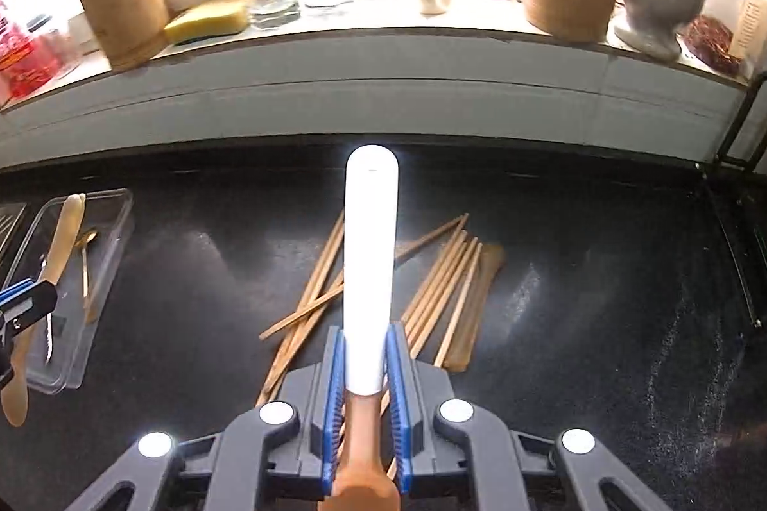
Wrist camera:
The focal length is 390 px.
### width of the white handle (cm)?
1.6

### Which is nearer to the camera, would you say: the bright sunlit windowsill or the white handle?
white handle

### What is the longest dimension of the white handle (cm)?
8.8

